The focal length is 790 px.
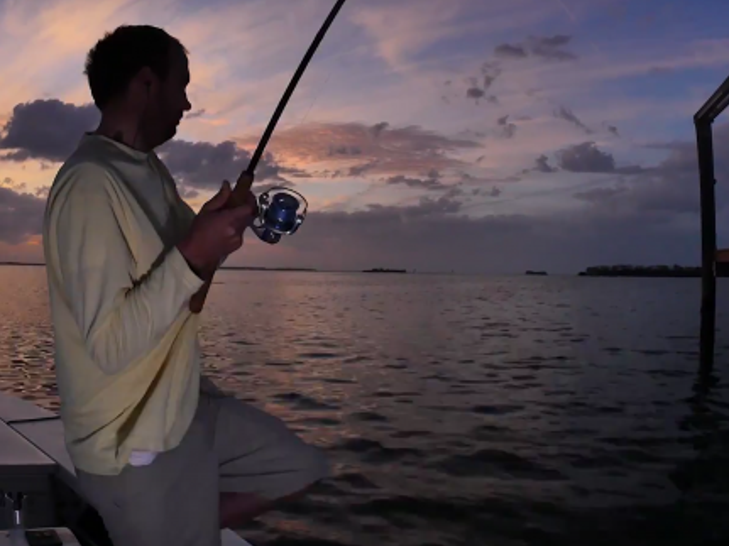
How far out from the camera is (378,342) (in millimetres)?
22510

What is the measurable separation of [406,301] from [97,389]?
50.5 metres

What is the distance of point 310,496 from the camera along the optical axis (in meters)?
7.51

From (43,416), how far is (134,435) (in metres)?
3.83

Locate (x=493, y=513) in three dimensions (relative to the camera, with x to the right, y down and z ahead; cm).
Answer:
(114, 214, 697)

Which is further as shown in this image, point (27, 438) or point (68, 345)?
point (27, 438)

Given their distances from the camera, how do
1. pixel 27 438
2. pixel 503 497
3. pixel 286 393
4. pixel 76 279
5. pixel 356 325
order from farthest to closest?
pixel 356 325, pixel 286 393, pixel 503 497, pixel 27 438, pixel 76 279

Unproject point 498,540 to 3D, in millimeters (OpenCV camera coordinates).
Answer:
(1078, 2155, 6312)

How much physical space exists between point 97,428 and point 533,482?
21.3ft

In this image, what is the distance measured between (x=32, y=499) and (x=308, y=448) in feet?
6.98

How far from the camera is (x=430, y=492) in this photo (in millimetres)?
7599

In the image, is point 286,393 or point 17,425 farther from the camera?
point 286,393

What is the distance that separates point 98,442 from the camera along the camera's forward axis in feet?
7.22

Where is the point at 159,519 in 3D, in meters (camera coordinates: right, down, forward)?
(-0.58, 0.70, 2.26)

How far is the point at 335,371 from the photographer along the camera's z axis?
16.1 meters

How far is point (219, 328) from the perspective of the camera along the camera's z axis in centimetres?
2609

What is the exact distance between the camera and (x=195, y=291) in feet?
6.65

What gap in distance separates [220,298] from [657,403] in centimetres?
3914

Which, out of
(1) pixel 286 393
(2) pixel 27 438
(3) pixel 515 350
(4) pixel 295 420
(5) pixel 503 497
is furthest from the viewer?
(3) pixel 515 350

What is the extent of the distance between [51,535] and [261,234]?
1.47 m

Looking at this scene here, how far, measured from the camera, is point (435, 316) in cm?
3487

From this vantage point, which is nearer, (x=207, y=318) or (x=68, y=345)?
(x=68, y=345)

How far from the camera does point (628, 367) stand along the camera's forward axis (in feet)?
56.2
